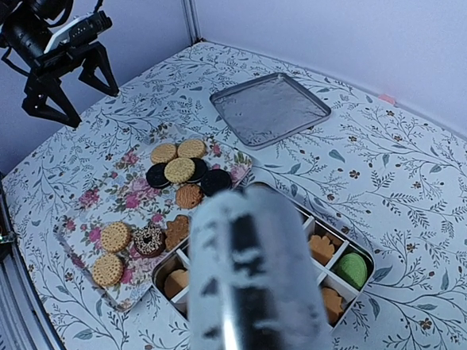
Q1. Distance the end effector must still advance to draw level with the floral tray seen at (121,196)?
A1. ~285 millimeters

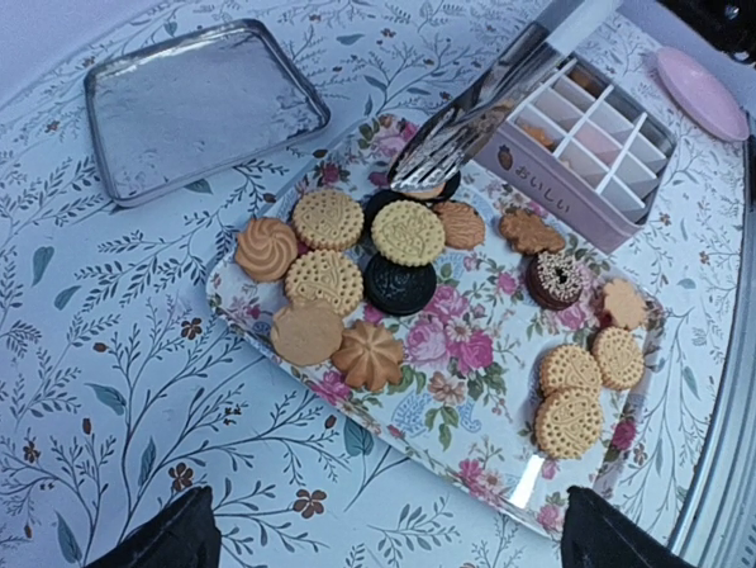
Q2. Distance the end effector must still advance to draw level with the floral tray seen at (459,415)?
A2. ~139 millimeters

